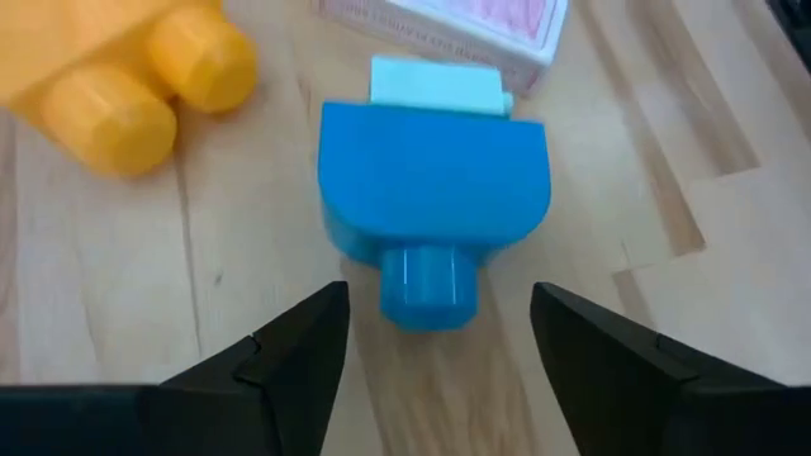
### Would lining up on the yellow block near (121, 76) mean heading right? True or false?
false

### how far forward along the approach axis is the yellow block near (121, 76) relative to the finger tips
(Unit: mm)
approximately 19 millimeters

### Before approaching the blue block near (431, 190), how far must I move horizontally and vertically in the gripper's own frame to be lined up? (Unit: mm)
left: 4 millimeters / up: 29 millimeters

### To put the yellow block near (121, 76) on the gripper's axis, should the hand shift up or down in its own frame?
up

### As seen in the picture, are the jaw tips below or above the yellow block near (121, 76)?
below

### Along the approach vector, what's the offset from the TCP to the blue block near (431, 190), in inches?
approximately 0.3 inches

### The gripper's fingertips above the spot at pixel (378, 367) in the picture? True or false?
true

